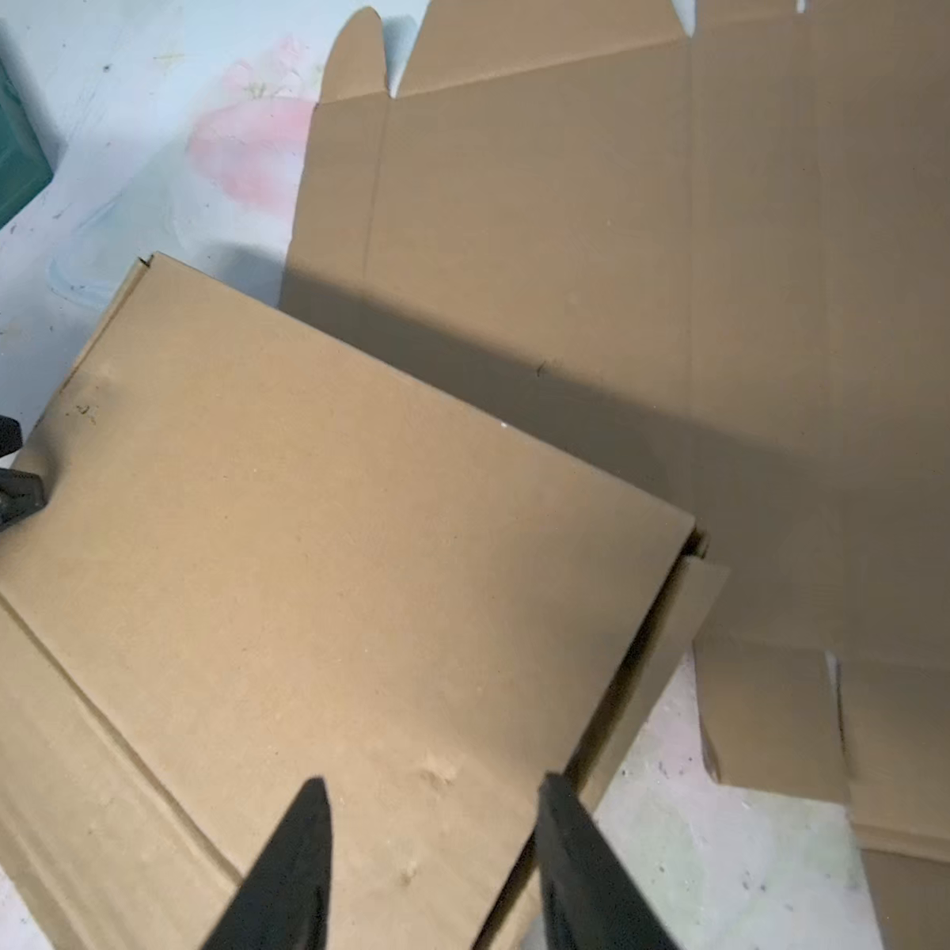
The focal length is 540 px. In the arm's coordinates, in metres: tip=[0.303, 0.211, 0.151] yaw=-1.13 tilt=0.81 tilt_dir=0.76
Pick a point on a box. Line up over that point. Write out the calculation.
Box: pixel (314, 575)
Spot straight below the gripper: (493, 747)
Error right in the image ~ -0.062 m
Error up in the image ~ 0.051 m
Image right, in the arm's axes = (cos(yaw), sin(yaw)) = (cos(-1.13), sin(-1.13)) = (0.427, -0.904)
Image up, in the arm's axes = (-sin(yaw), cos(yaw)) = (0.904, 0.427)
Move = error right * image right + error up * image up = -0.062 * (0.427, -0.904) + 0.051 * (0.904, 0.427) = (0.020, 0.078) m
New position = tip + move = (0.303, 0.211) + (0.020, 0.078) = (0.323, 0.289) m
Length of the move = sqrt(0.020**2 + 0.078**2) = 0.081 m
Lined up before the move (within 0.02 m)? 0.081 >= 0.02, so no
